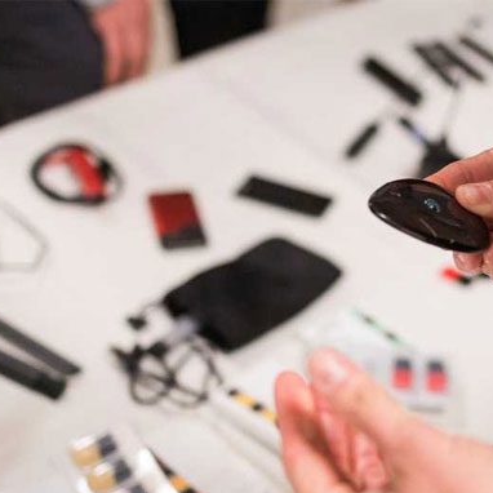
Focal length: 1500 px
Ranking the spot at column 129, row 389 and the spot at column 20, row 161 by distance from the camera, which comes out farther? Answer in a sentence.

The spot at column 20, row 161 is more distant.

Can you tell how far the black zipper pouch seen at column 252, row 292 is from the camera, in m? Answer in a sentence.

Its depth is about 1.25 m.

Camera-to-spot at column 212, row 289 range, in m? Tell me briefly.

1.24 m from the camera.

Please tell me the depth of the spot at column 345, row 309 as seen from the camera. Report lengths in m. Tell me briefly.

Looks like 1.25 m.

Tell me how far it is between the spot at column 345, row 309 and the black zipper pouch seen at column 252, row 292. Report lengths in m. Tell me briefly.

approx 0.08 m

